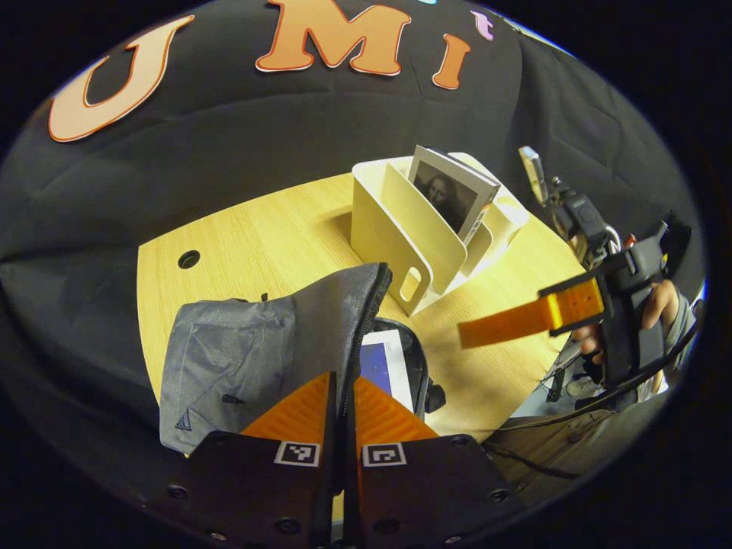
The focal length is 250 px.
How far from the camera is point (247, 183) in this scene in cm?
51.1

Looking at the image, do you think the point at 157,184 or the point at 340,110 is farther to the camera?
the point at 340,110

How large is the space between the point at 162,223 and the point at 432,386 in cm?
69.8

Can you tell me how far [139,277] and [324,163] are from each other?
581mm

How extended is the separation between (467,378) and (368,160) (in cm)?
69.6

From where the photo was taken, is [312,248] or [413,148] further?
[413,148]

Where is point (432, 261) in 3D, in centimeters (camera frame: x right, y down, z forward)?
(12.5, -2.7, 44.2)

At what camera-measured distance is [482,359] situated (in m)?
0.389

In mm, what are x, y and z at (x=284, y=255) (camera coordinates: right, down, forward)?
(-163, -43, 470)

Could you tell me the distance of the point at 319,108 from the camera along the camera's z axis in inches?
17.34

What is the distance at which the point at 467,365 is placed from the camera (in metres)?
0.379

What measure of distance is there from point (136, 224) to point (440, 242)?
26.26 inches

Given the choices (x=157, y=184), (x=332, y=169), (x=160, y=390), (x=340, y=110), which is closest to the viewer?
(x=160, y=390)

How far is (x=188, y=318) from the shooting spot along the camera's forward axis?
0.307 m

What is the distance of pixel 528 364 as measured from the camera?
0.389 metres

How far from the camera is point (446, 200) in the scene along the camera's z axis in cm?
39.7

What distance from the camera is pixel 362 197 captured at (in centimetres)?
38.7

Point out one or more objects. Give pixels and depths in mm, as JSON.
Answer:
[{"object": "portrait cover", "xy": [453, 194], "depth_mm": 379}, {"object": "bookshelf", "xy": [399, 229], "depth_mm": 338}, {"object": "pale wood-grain bench", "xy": [277, 236], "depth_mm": 501}, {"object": "soft grey fabric schoolbag", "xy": [247, 358], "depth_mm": 298}]
